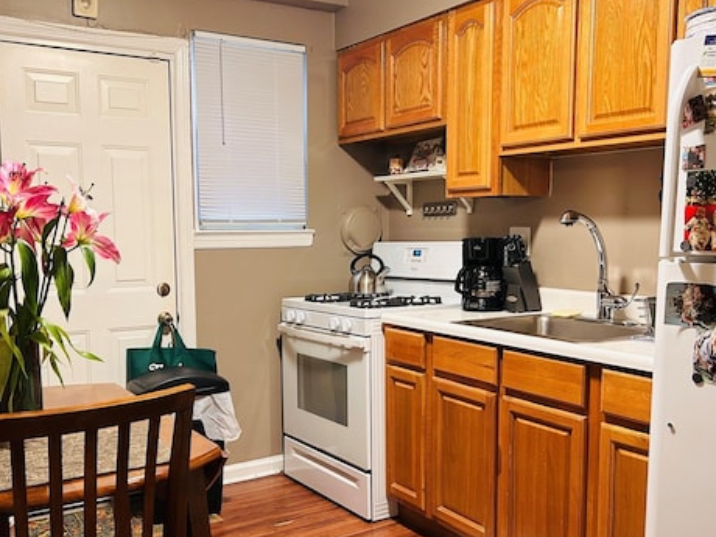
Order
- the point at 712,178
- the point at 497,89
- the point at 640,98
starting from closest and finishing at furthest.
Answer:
1. the point at 712,178
2. the point at 640,98
3. the point at 497,89

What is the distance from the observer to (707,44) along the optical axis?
1733 mm

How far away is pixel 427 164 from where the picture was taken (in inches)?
142

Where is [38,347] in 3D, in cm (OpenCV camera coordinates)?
(-72, 18, 156)

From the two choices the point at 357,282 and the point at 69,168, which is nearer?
the point at 69,168

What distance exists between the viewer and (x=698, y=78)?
1.75m

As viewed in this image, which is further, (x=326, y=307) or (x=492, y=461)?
(x=326, y=307)

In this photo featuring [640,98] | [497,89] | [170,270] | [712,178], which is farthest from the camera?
[170,270]

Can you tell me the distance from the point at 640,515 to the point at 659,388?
1.54ft

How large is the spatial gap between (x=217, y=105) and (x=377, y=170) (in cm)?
101

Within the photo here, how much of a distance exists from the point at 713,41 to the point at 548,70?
1.00 metres

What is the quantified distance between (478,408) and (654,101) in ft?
3.94

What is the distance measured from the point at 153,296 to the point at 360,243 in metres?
1.23

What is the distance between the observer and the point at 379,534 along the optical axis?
3043mm

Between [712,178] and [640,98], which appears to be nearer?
[712,178]

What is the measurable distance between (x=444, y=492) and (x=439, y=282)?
3.67 feet

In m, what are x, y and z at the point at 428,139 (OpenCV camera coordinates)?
(0.36, -0.66, 3.73)

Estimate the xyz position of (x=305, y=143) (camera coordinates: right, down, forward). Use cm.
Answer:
(-28, -67, 385)

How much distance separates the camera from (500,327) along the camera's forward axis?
2781mm

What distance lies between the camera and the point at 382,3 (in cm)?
355

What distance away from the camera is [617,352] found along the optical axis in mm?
2151

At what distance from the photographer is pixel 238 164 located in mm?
3628

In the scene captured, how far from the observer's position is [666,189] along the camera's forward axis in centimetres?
184
